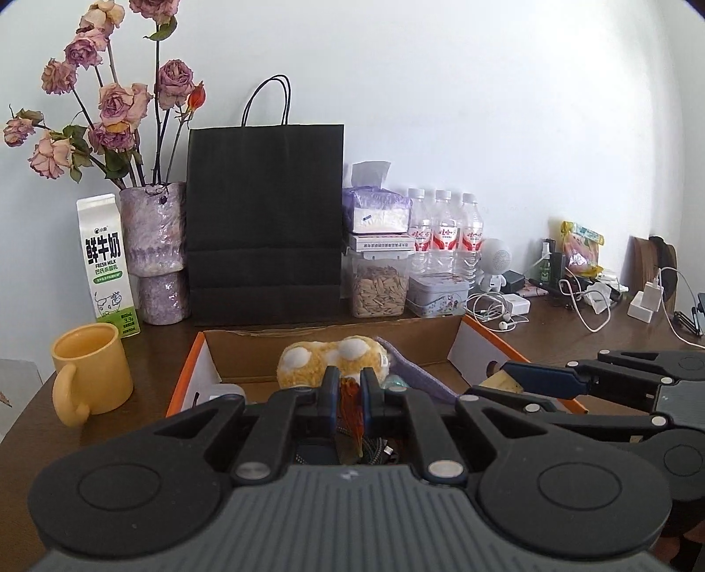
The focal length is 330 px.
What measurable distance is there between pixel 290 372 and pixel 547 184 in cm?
78.9

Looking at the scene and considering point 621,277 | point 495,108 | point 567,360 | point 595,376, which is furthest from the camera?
point 621,277

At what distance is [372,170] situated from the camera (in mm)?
522

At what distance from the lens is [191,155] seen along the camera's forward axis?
1.447 feet

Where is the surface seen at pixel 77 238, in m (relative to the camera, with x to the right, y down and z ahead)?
(-0.573, -0.117, 0.509)

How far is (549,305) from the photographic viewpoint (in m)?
0.66

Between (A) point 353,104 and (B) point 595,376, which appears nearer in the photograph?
(B) point 595,376

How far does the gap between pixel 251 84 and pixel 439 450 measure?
649 mm

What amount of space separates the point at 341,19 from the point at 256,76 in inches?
8.46

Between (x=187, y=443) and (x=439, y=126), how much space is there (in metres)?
0.70

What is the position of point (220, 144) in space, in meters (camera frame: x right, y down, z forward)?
(-0.203, -0.235, 0.451)

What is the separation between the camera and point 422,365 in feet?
1.38

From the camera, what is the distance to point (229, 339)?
35.1 centimetres

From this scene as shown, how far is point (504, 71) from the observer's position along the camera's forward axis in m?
0.59

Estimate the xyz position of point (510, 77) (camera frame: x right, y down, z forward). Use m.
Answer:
(0.387, -0.522, 0.597)

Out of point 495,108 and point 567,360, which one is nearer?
point 567,360

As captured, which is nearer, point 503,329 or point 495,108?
point 503,329

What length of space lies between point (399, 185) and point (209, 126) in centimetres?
39.2

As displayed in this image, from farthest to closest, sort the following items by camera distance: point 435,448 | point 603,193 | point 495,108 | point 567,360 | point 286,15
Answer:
point 603,193, point 495,108, point 286,15, point 567,360, point 435,448

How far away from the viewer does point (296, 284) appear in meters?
0.53

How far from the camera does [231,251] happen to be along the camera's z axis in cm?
50.0

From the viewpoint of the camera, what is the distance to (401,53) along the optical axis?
54.0 centimetres

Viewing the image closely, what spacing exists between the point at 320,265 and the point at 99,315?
1.233 ft
